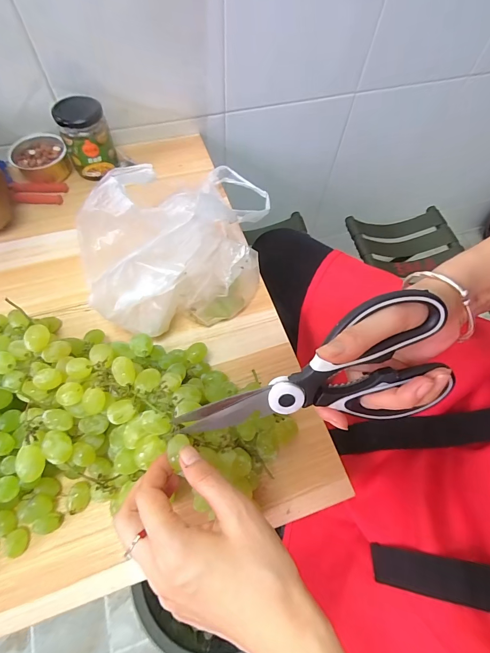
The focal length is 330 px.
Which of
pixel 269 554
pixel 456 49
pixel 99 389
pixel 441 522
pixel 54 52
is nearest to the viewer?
pixel 269 554

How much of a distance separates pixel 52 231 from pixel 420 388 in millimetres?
497

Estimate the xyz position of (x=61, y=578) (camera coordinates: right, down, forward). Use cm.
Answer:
(-16.0, 22.0, 29.1)

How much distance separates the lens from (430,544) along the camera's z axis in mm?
304

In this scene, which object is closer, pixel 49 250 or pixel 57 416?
pixel 57 416

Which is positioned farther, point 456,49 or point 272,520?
point 456,49

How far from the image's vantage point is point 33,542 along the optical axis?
0.300 metres

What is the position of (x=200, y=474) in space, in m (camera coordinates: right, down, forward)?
(-0.028, 0.093, 0.208)

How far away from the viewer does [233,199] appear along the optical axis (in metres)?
0.547

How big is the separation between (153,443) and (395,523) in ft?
0.847

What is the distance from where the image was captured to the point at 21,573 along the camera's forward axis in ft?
0.956

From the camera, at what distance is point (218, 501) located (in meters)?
0.197

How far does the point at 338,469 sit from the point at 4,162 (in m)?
0.630

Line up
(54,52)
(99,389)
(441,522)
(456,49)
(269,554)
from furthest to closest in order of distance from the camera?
(456,49)
(54,52)
(441,522)
(99,389)
(269,554)

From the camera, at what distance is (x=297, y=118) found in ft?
2.026

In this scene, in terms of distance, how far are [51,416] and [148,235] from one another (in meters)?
0.191

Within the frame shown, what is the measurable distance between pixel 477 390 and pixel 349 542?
22.0 cm

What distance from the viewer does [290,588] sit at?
0.176m

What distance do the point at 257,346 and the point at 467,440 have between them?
22.8 cm

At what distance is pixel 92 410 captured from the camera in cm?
27.1

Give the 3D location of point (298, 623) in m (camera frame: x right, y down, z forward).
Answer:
(0.027, 0.149, 0.168)

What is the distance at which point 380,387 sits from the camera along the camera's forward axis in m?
0.224
